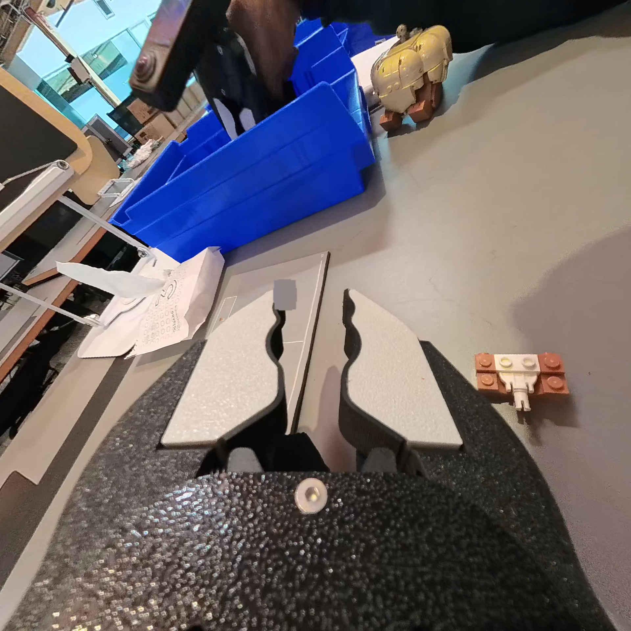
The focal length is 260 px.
What's the z-distance of pixel (595, 268) from the camera (centimeters)? A rough figure will do. Reply in plain English.
Answer: The camera is 14 centimetres from pixel (595, 268).
What's the z-distance of pixel (34, 61) from the camera (centimeters)? A rough figure will do. Reply in plain English.
Answer: The camera is 449 centimetres from pixel (34, 61).
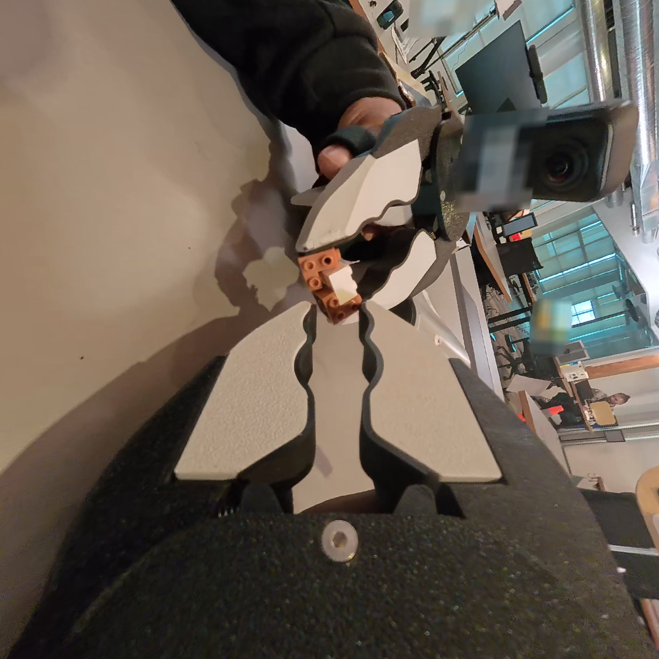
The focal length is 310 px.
What's the z-distance of pixel (334, 122) from the camera (centimeters)? A rough figure will do. Reply in plain English.
Answer: The camera is 24 centimetres from pixel (334, 122).
What's the z-distance of pixel (473, 290) from the camera (centimeters)? A rough figure will do. Reply in plain English.
Answer: The camera is 72 centimetres from pixel (473, 290).
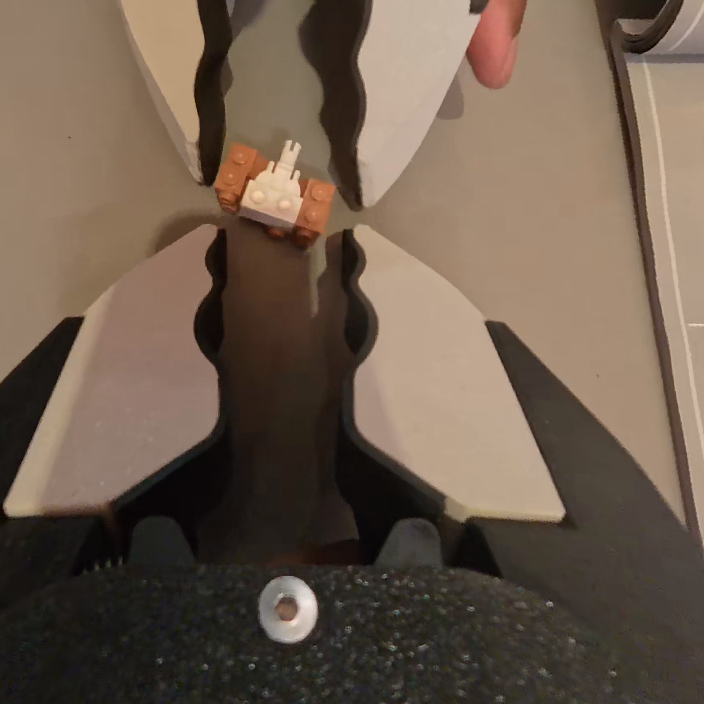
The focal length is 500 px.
What's the z-distance of pixel (583, 68) from the camera (centimeters)? A rough figure will do. Reply in plain English.
Answer: The camera is 17 centimetres from pixel (583, 68).
What's the z-distance of pixel (546, 297) from the camera (centimeters)? A rough figure will do. Reply in plain English.
Answer: The camera is 16 centimetres from pixel (546, 297).
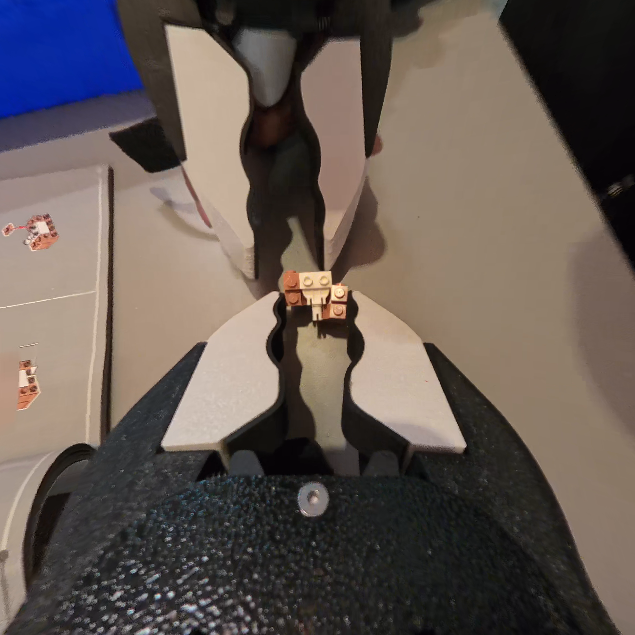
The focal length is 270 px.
What's the z-distance of pixel (565, 270) from the camera (centimeters)? A rough figure will do. Reply in plain English.
Answer: The camera is 17 centimetres from pixel (565, 270).
What's the z-distance of pixel (82, 498) from the camera (centimeters)? A rough figure will do. Reply in plain English.
Answer: The camera is 5 centimetres from pixel (82, 498).
